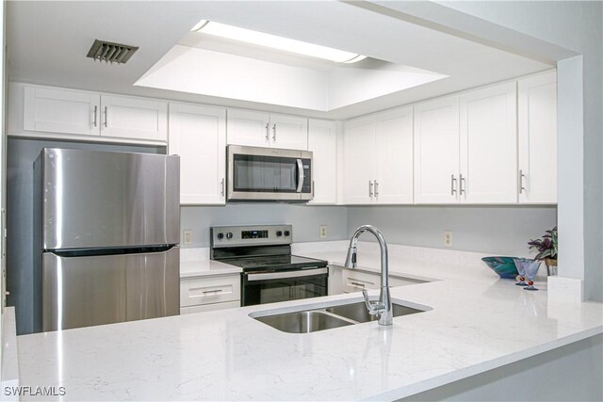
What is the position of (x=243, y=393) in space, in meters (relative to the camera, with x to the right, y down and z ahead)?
(-0.14, 0.45, 1.07)

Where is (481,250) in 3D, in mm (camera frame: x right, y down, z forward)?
(1239, 343, 3152)

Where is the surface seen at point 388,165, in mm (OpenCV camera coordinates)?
(651, -267, 3428)

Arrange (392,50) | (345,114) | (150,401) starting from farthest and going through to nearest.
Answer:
(345,114) → (392,50) → (150,401)

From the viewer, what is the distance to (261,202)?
12.1 ft

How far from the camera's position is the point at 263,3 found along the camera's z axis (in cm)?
171

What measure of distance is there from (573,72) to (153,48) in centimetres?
194

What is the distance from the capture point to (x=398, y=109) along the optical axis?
334 cm

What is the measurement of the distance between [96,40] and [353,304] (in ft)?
5.46

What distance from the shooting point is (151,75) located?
2787 millimetres

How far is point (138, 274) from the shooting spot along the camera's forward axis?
8.65 feet

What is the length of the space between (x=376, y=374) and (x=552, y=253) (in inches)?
65.4

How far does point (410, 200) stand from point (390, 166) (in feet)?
1.05

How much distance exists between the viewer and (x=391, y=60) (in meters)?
2.39

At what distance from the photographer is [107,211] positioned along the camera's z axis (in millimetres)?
2521

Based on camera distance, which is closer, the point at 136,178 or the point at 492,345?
the point at 492,345

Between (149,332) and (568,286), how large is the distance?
181 cm

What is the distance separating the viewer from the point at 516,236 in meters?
2.95

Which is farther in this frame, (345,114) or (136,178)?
(345,114)

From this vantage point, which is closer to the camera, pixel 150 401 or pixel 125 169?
pixel 150 401

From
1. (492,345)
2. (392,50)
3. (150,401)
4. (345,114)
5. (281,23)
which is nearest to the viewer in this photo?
(150,401)

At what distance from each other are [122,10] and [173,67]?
1.11 m

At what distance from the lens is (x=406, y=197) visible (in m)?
3.28
